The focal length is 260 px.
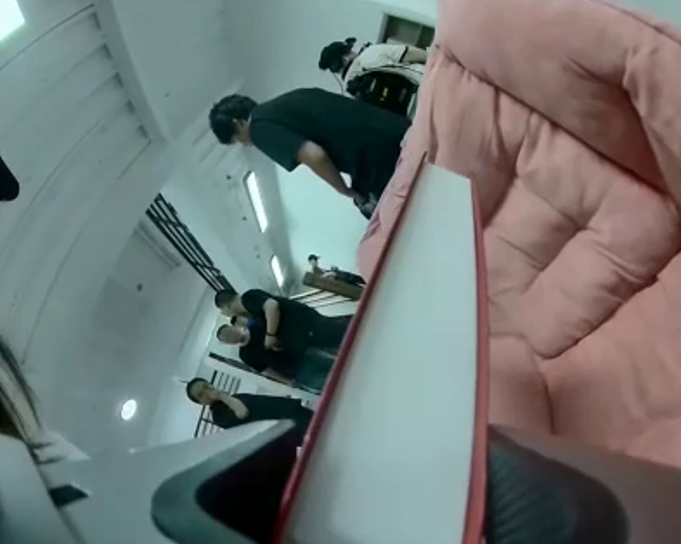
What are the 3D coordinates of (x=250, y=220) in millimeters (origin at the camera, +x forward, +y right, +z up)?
(3988, -1386, 787)

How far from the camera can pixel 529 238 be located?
376 mm

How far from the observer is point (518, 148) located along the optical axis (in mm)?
333

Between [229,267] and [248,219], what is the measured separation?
0.789 metres

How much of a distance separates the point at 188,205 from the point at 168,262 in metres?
2.747

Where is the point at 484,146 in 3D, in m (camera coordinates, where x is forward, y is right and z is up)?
(0.360, 0.222, 0.206)

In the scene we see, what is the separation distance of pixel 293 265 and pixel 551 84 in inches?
211.50

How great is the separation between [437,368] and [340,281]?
3549mm

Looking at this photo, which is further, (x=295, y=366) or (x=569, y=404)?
(x=295, y=366)

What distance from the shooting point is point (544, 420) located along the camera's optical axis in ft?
1.005

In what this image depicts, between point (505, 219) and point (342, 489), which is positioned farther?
point (505, 219)

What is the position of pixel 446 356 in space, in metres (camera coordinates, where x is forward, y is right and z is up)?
(0.089, 0.039, -0.031)

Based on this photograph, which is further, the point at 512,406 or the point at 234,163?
the point at 234,163

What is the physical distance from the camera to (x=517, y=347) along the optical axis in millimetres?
413

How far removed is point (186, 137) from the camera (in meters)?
2.139

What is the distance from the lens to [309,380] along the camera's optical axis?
7.868 feet

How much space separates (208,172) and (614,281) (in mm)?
3321

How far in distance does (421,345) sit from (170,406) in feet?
22.448

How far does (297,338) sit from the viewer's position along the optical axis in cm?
190.9

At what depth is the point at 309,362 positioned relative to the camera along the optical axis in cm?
238.4

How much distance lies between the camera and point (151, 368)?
14.922 feet

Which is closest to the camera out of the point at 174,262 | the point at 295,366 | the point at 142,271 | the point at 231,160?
the point at 295,366

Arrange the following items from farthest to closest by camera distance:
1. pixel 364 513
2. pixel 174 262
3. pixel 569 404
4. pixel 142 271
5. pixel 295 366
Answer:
pixel 174 262 → pixel 142 271 → pixel 295 366 → pixel 569 404 → pixel 364 513
